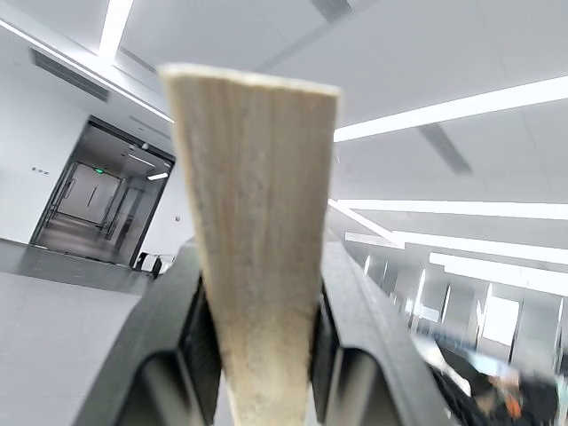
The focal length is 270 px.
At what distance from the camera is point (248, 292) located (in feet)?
0.20

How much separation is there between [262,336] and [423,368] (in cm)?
3.8

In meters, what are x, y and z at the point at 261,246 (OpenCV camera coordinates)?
(-0.005, 0.005, 0.060)

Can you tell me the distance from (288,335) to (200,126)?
5.1cm

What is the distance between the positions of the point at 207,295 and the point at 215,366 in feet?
0.07

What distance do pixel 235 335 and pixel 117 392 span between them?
0.03m

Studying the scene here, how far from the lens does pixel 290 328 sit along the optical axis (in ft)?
0.21

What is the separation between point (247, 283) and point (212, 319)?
15mm

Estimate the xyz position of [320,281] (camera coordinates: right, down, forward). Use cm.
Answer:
(0.9, 1.4, 6.4)

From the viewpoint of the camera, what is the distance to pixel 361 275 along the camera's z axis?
0.229 ft

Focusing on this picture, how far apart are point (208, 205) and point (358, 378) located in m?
0.05

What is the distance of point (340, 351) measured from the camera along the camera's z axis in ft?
0.19

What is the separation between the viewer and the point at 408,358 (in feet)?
0.20

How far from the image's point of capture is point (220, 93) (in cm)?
5.5

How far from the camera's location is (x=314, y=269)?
0.06m

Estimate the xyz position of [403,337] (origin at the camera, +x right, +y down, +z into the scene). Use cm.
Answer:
(2.8, 2.6, 6.2)

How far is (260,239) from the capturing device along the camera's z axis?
0.06 m

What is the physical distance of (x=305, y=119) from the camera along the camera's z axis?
57 millimetres
